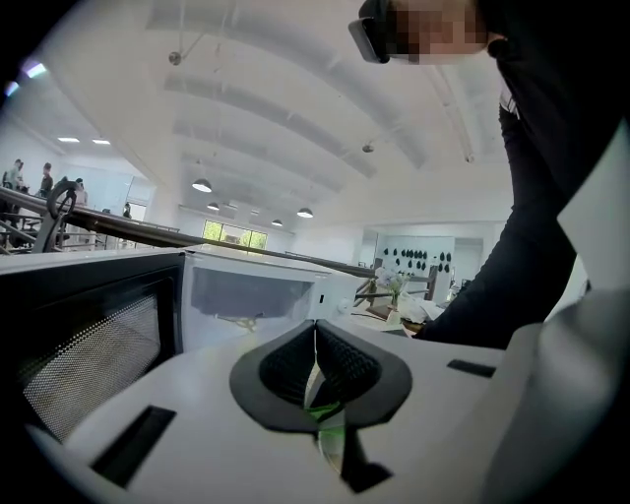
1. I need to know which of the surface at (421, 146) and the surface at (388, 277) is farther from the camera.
surface at (421, 146)
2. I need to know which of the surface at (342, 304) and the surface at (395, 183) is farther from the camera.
surface at (395, 183)
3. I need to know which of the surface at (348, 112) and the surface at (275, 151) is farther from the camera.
surface at (275, 151)
